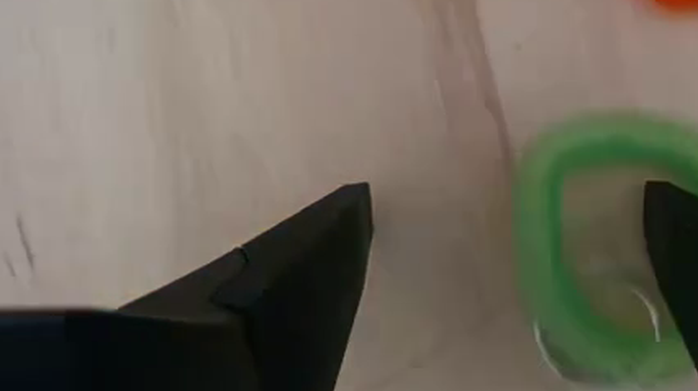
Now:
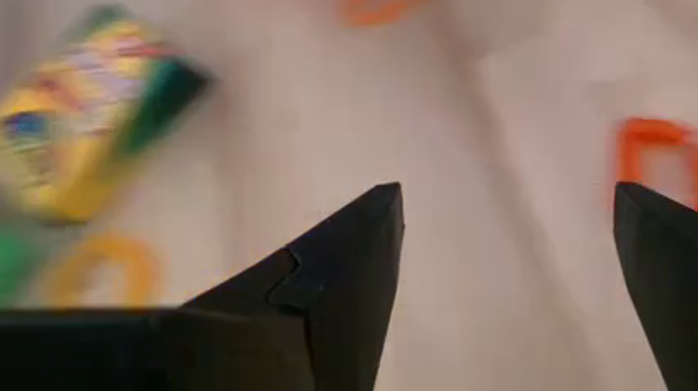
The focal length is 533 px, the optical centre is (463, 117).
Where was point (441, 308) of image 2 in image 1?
[264, 90]
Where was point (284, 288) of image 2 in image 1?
on the gripper
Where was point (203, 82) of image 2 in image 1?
out of view
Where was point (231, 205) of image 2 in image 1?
out of view
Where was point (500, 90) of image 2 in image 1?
out of view
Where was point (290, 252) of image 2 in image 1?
on the gripper
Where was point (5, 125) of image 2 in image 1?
out of view
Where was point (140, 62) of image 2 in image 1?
out of view
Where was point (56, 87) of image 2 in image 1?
out of view
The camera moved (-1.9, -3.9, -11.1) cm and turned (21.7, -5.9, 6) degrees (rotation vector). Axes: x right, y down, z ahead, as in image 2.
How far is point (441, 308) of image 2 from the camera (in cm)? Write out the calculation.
Same point in image 1: (264, 90)
Lens distortion: small
Without the rotation = (264, 90) rotated by (-21.7, 5.9, -6) degrees = (324, 315)
Shift in x = 324 - 441 = -117 px
Pixels from centre = 324 - 463 = -139 px
Depth = (focal length * move right - pixels from centre * move ahead) / shift = (533 * (-1.9) - (-139) * (-11.1)) / (-117) = (-1012.7 - 1542.9) / (-117) = -2555.6 / (-117) = 21.8 cm
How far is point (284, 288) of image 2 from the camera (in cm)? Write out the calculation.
Same point in image 1: it moves with the camera, so can't triangulate
Depth by eye: about 6.4 cm
